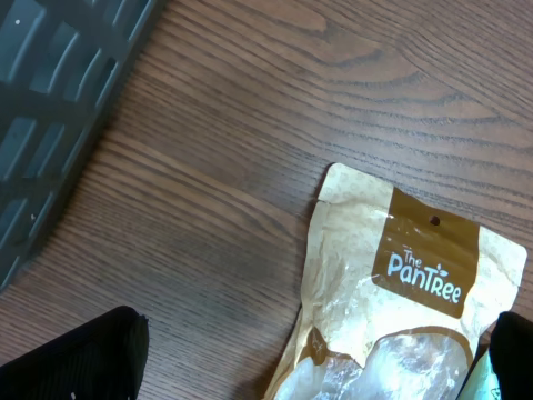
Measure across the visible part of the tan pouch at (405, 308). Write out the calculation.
Real size ≈ 12.5 cm
Edges: (302, 281), (485, 329)
Size in pixels = √((485 − 302)² + (329 − 281)²) = 189 px
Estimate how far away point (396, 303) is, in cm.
21.3
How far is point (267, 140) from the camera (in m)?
0.231
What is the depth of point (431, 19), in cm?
23.4
